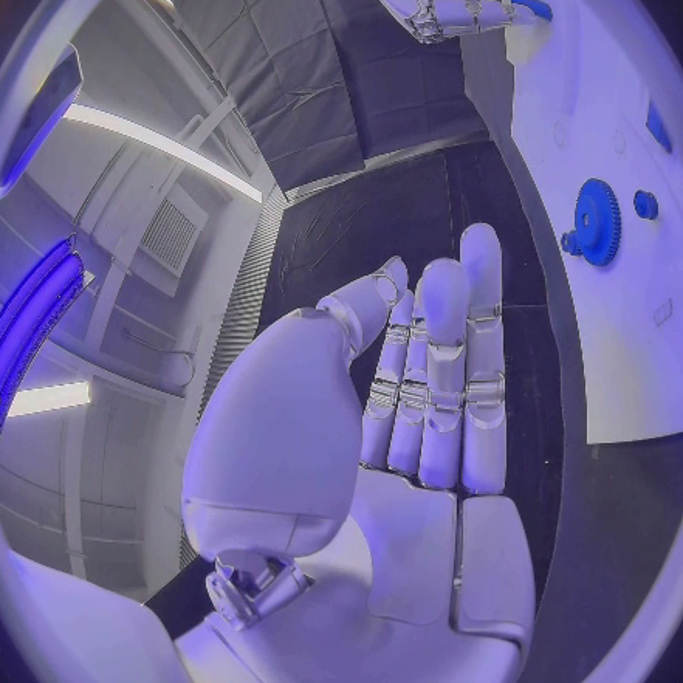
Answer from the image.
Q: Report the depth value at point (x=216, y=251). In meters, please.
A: 1.82 m
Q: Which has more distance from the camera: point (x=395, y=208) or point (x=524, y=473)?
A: point (x=395, y=208)
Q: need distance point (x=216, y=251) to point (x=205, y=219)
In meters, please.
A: 0.34 m
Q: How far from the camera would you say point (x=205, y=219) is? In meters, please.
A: 1.79 m
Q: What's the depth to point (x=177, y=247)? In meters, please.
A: 1.53 m
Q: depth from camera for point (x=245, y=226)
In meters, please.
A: 1.74 m
